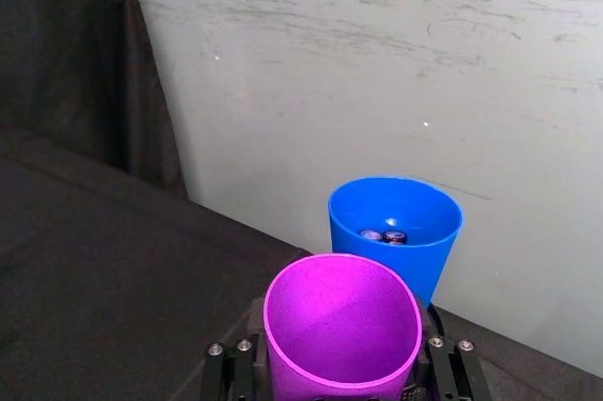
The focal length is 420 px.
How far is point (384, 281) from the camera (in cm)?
14.9
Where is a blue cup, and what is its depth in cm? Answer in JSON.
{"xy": [381, 204], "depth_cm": 23.0}
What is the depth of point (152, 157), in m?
0.871
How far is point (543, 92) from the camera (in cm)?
47.7
